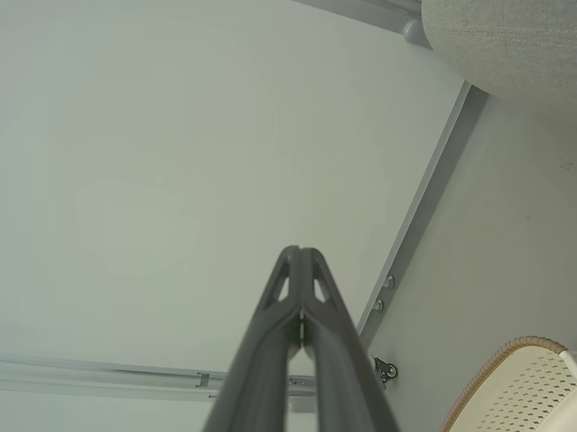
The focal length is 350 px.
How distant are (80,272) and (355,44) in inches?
30.57

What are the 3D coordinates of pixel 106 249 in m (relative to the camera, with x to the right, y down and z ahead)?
(-0.417, 0.078, 0.783)

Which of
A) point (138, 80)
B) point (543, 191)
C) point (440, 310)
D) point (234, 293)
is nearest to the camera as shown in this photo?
point (543, 191)

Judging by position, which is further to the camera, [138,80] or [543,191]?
[138,80]

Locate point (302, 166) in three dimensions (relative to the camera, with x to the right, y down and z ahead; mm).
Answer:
(31, -102, 718)

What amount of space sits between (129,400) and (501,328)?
791 mm

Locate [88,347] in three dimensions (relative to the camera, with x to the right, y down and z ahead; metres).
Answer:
(-0.549, 0.362, 0.923)

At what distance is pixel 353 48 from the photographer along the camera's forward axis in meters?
0.616

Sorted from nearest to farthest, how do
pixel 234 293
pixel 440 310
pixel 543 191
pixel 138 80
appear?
pixel 543 191, pixel 138 80, pixel 440 310, pixel 234 293

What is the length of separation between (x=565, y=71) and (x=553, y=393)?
1.298 ft

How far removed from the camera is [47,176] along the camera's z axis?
27.06 inches

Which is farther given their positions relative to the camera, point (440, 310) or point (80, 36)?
point (440, 310)

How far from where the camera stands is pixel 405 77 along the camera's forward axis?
644 mm

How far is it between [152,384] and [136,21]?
0.779 m

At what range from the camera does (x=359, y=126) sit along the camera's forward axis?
2.246 ft

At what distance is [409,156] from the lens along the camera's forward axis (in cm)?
72.0

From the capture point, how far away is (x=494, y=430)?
44.7 centimetres

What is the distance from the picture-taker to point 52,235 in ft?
2.465

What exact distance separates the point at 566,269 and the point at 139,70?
29.74 inches

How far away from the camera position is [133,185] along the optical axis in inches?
28.17

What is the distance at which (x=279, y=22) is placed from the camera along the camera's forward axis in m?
0.592

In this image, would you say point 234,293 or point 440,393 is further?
point 234,293

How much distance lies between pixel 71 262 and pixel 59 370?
28.0 cm
